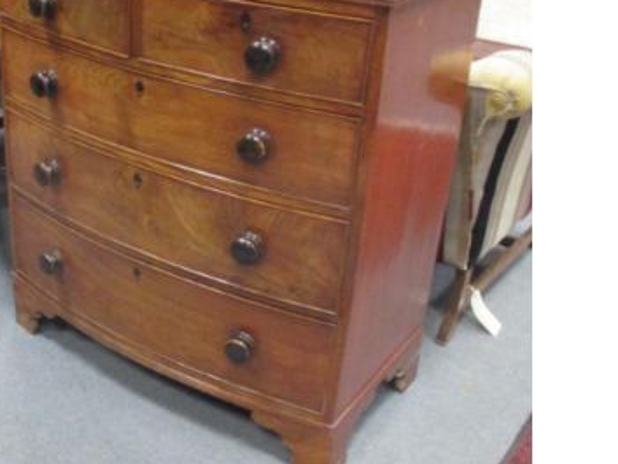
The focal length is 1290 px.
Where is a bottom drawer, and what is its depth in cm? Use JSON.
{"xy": [175, 314], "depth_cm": 258.6}
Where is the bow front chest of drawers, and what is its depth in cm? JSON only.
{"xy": [231, 149], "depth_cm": 236.5}
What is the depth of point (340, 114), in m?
2.238
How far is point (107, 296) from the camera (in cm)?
269.7
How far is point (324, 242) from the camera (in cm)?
233.8
